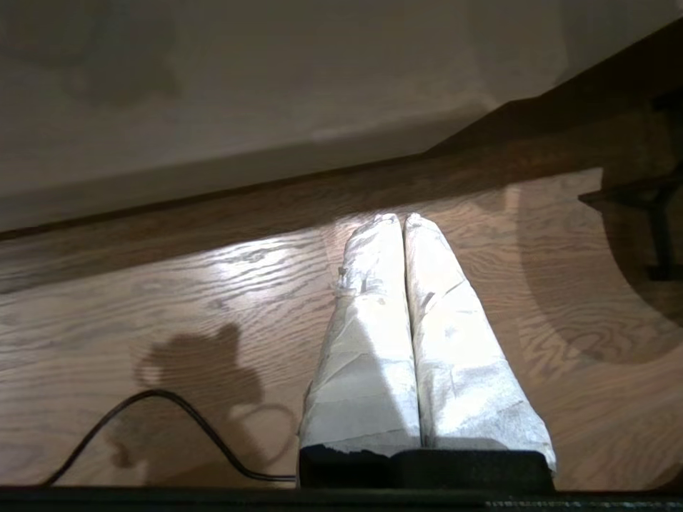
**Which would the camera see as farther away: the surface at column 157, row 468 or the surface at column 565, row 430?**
the surface at column 565, row 430

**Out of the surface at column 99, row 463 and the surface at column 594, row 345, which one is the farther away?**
the surface at column 594, row 345

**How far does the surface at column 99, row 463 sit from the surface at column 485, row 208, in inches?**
approximately 27.3 inches

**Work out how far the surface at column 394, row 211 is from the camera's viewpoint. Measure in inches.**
approximately 29.4 inches

